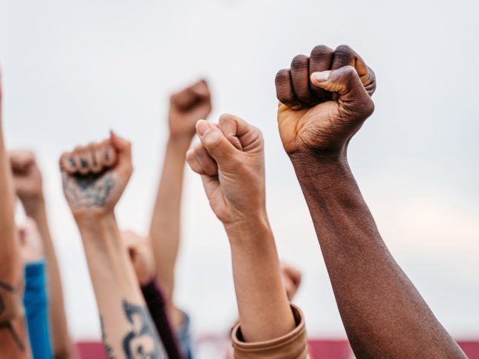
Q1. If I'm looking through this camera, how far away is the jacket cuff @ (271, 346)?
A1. 115.8 centimetres

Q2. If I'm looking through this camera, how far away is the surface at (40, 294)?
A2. 164.1 centimetres

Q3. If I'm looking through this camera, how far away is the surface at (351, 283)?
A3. 109.8 centimetres

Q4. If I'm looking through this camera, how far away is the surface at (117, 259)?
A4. 150.3 centimetres

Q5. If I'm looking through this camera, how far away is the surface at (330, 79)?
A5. 105.6 centimetres

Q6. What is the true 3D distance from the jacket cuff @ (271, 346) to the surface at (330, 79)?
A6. 34.4 centimetres

